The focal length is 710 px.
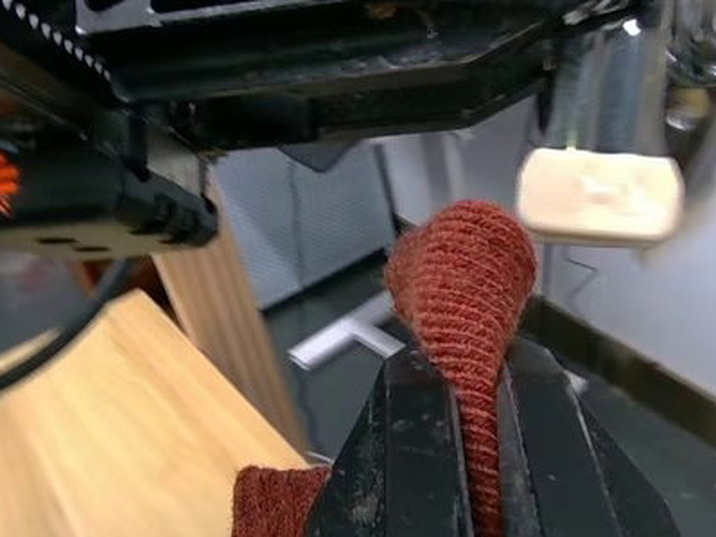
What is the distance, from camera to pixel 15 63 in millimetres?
90

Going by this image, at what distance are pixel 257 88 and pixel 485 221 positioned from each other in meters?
0.039

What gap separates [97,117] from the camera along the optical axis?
4.15 inches

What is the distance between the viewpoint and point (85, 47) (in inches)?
3.95

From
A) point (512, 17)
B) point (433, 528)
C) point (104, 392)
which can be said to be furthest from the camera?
point (104, 392)

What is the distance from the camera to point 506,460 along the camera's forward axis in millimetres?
69

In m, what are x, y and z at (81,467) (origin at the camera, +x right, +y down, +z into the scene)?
(-0.145, 0.105, 0.372)

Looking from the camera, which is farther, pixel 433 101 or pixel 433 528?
pixel 433 101

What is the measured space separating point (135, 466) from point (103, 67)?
0.302 metres

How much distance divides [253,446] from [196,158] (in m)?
0.254

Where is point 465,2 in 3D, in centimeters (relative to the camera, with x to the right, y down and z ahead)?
(1.4, -3.6, 9.3)

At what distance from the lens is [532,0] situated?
93 millimetres

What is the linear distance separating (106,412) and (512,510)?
0.384 m

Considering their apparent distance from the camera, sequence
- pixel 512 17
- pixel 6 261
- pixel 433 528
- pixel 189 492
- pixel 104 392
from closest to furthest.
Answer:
pixel 433 528 → pixel 512 17 → pixel 6 261 → pixel 189 492 → pixel 104 392

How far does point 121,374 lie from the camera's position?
0.439 metres

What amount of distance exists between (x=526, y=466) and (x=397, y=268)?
0.116ft

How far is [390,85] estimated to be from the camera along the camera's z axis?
10.2 cm

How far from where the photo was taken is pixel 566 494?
0.062 meters

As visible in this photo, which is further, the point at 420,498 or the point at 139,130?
the point at 139,130

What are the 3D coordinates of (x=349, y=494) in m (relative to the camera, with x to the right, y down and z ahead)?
(-0.001, 0.022, 0.067)

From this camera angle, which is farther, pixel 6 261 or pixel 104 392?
pixel 104 392

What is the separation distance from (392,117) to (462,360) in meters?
0.053

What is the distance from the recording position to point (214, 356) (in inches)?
17.83
